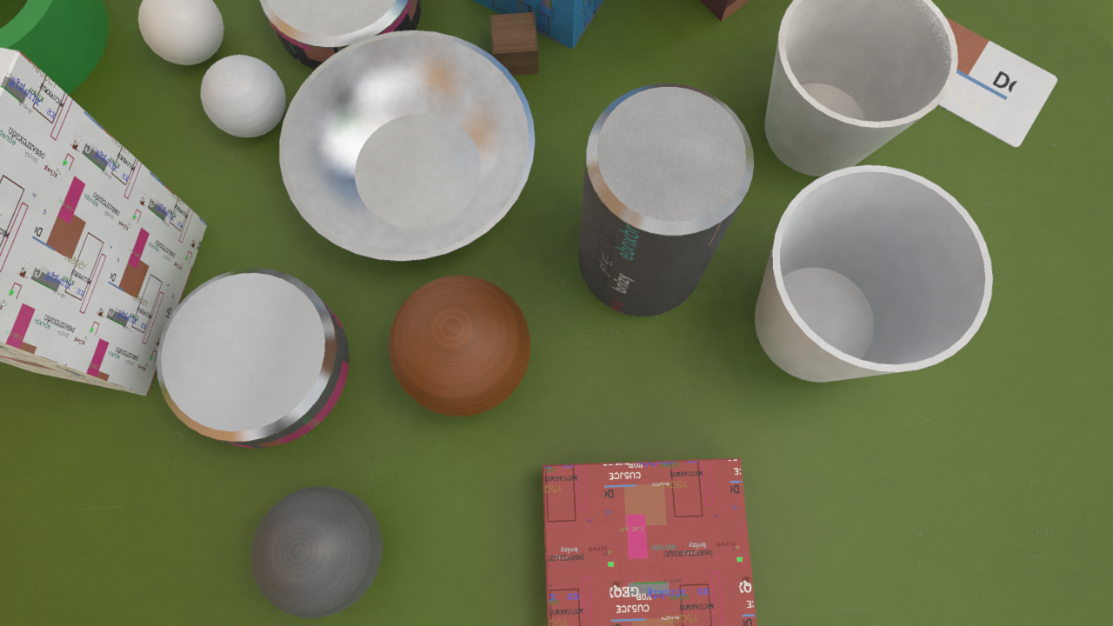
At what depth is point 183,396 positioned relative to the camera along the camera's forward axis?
0.376 m

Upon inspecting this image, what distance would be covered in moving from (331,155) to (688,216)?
0.219 meters

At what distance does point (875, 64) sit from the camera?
16.92 inches

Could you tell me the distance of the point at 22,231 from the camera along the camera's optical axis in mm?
302

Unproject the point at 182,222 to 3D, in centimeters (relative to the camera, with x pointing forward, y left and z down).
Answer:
(41.1, 19.0, -4.6)

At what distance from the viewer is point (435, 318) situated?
35.5 centimetres

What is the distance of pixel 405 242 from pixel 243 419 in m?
0.119

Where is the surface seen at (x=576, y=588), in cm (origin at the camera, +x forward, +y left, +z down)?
(36.0, -0.9, 12.2)

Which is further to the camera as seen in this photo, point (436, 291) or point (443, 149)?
point (443, 149)

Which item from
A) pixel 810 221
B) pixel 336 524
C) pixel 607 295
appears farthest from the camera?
pixel 607 295

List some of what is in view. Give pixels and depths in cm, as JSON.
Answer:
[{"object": "cube", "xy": [516, 42], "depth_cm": 44.1}, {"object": "cup", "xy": [854, 78], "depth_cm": 44.5}]

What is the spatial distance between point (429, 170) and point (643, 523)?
21.8 cm

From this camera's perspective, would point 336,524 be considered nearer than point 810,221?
Yes

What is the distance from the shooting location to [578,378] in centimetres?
41.4

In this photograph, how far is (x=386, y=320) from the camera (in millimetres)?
423

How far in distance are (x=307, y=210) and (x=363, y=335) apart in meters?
0.069

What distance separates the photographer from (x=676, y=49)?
0.468 metres

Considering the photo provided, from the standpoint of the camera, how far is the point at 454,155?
1.459 feet
